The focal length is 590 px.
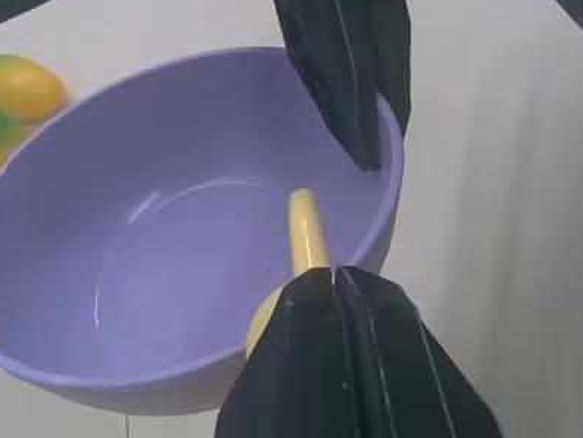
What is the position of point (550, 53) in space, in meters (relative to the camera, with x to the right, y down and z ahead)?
(0.178, -0.114, 0.409)

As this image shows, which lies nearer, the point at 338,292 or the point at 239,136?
the point at 338,292

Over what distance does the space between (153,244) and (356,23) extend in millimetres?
104

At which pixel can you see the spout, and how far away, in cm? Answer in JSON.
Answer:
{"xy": [305, 226], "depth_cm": 12.7}

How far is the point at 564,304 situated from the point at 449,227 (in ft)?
0.251

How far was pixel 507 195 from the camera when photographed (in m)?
0.344

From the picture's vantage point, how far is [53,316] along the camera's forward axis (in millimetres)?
184

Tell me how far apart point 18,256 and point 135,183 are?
4.7 cm

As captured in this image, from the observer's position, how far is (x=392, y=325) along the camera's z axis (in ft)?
0.234

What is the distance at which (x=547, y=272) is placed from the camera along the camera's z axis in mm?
306

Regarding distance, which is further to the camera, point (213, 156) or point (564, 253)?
point (564, 253)

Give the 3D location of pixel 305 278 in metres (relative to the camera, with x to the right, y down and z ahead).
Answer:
(0.002, 0.009, 0.085)

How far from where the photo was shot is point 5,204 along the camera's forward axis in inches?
7.37

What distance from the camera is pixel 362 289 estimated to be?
7.7 cm

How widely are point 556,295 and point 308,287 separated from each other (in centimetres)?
25.5

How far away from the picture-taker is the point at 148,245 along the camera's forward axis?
0.679ft

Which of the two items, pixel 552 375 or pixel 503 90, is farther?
pixel 503 90

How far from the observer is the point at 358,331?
0.232ft
